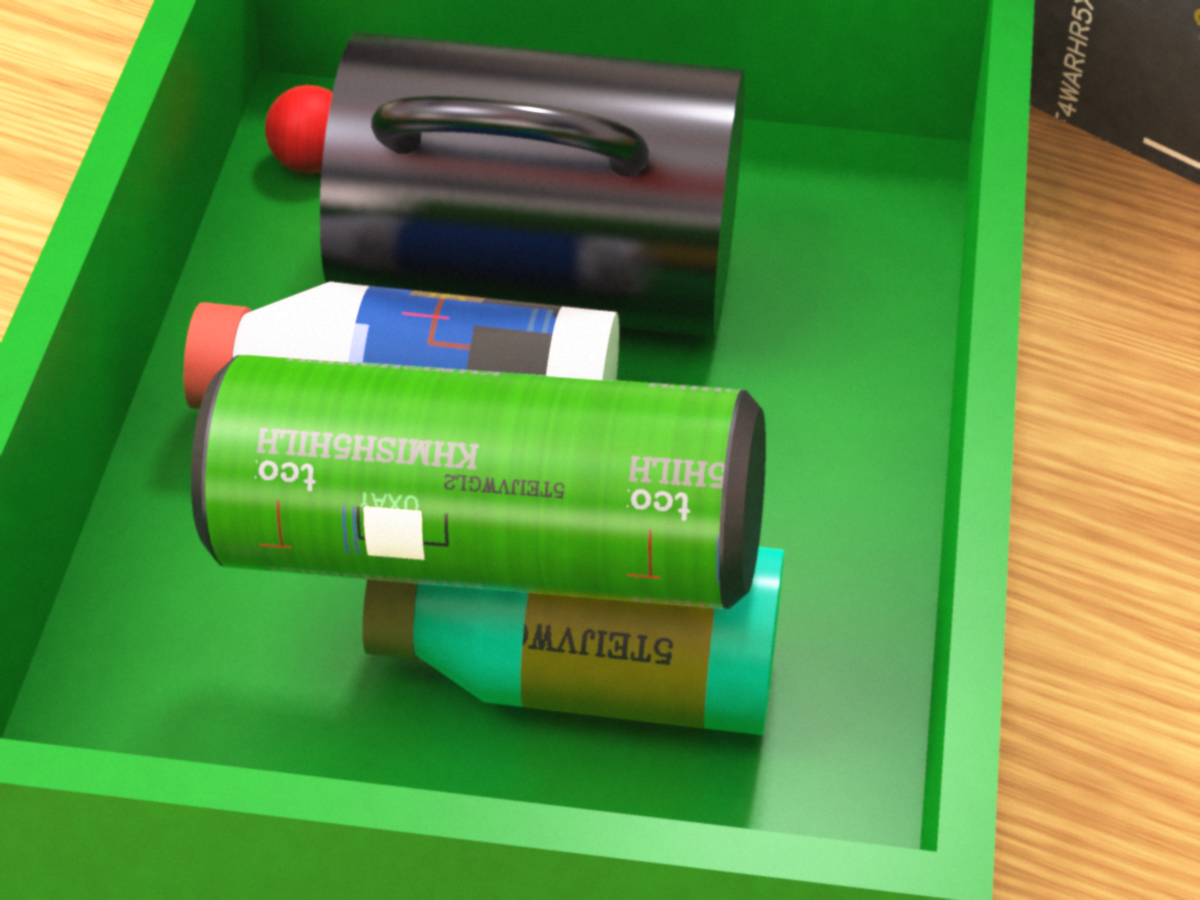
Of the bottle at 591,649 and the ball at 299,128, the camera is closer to the bottle.
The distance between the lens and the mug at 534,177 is 79.8cm.
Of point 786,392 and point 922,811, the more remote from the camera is point 786,392.
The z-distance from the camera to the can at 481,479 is 66.8cm.
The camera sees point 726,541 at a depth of 66.2cm.
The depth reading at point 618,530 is 66.5cm.
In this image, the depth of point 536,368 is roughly 76.9cm.
